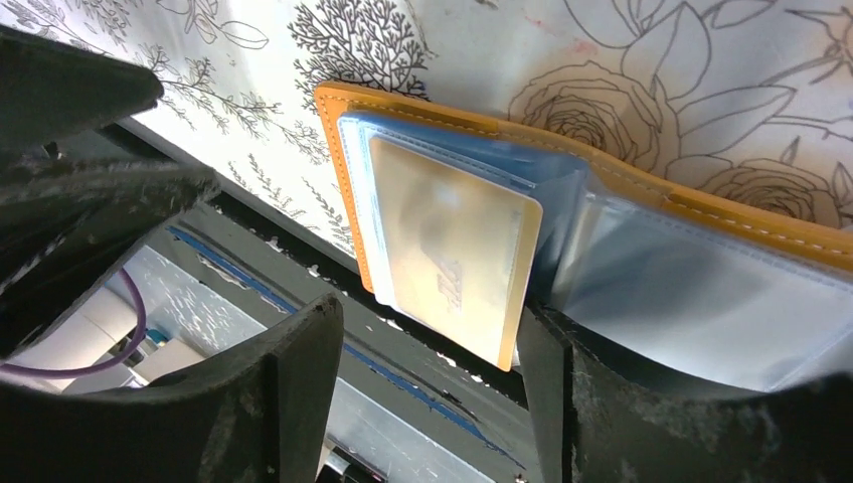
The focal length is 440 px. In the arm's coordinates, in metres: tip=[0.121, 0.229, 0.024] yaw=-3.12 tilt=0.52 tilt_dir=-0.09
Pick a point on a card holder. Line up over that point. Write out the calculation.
Card holder: at (704, 292)
Spot straight below the gripper: (438, 286)
Offset right in the image ~ 0.071 m
Offset up in the image ~ 0.039 m
Image right, in the arm's axes = (cos(yaw), sin(yaw)) = (cos(-3.12), sin(-3.12)) = (-1.000, -0.022)
Image up, in the arm's axes = (-sin(yaw), cos(yaw)) = (0.022, -1.000)
Move = offset right * image right + offset up * image up = 0.071 * (-1.000, -0.022) + 0.039 * (0.022, -1.000) = (-0.070, -0.041) m
New position = tip + move = (0.121, 0.229) + (-0.070, -0.041) = (0.051, 0.188) m
Length of the move = sqrt((-0.070)**2 + (-0.041)**2) = 0.081 m
Lined up before the move (within 0.02 m)? 0.081 >= 0.02, so no
